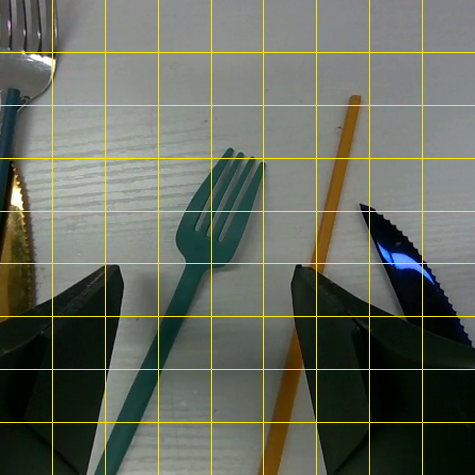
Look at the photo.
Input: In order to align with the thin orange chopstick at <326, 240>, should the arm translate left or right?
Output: right
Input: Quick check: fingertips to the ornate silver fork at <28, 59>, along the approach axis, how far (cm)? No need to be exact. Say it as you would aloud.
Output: eight centimetres
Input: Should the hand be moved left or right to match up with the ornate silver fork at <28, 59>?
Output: left
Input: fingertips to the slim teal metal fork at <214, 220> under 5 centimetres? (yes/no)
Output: yes
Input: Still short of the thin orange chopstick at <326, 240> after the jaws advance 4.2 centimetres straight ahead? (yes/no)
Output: no
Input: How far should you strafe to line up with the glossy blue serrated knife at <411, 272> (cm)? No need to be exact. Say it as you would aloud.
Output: right eight centimetres
